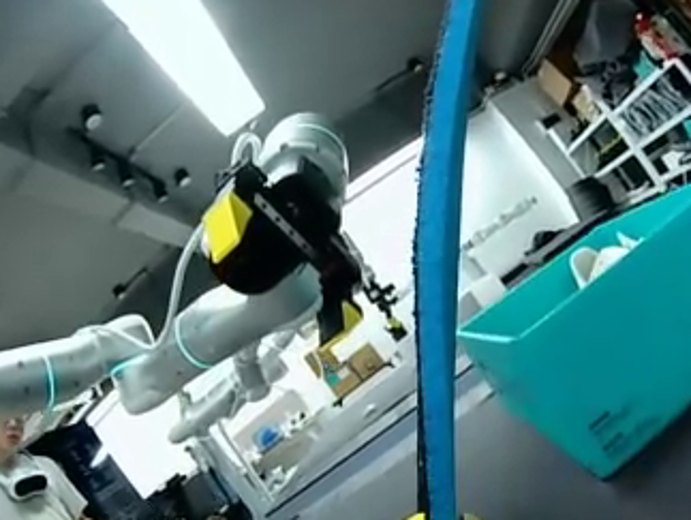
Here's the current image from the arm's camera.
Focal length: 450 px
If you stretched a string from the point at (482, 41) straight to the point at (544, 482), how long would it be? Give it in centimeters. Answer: ~521.4 cm
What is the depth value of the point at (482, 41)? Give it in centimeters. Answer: That's 458.5 cm.
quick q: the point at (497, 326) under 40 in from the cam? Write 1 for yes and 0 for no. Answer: 1
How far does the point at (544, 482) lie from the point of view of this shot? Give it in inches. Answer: Maybe 13.5 in.
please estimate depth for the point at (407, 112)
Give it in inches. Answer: About 197.9 in from the camera.
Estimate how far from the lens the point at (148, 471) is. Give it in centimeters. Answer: I'd say 481.1 cm.
